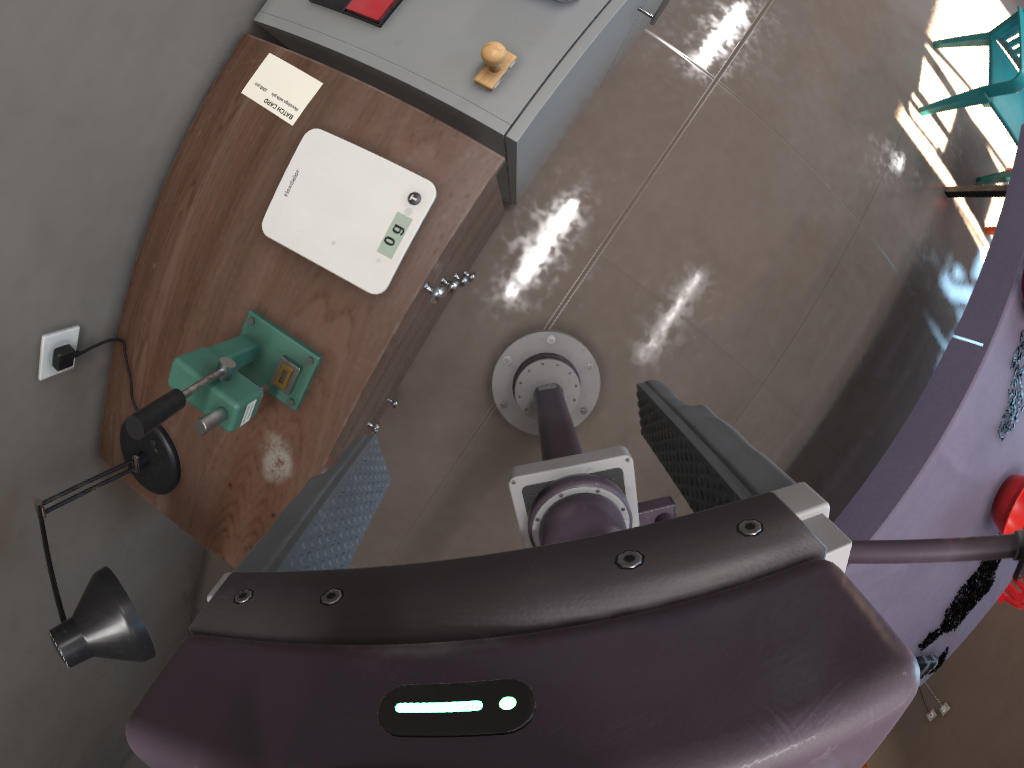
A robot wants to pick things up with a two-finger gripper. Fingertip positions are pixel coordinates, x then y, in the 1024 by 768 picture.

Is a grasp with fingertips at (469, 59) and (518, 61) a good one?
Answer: Yes

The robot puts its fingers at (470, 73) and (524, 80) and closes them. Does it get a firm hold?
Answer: No

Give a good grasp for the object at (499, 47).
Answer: [[473, 62], [513, 57]]

